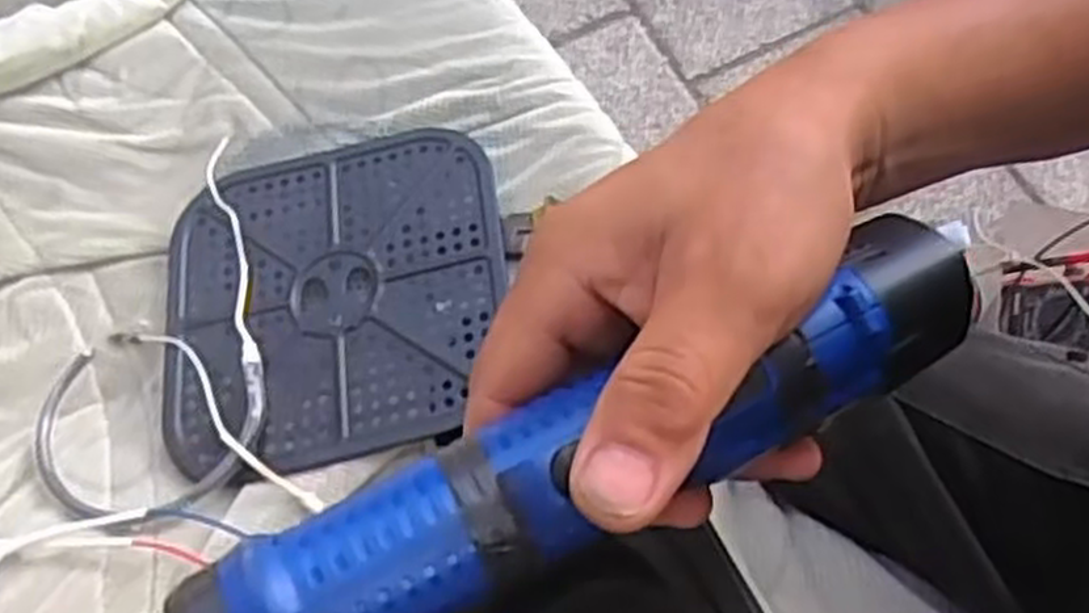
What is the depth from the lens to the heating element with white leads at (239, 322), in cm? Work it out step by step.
Opposite edges: (222, 136), (222, 486)
Actual size across the view: about 21.3 cm
Apparent size = 486 - 136 = 350 px
Focal length: about 1040 px
Depth = focal length * actual size / apparent size = 1040 * 21.3 / 350 = 63.3 cm
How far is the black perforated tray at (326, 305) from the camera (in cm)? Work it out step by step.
Opposite edges: (343, 146), (343, 462)
Actual size across the view: about 20.1 cm
Apparent size = 462 - 146 = 316 px
Depth = focal length * actual size / apparent size = 1040 * 20.1 / 316 = 66.2 cm
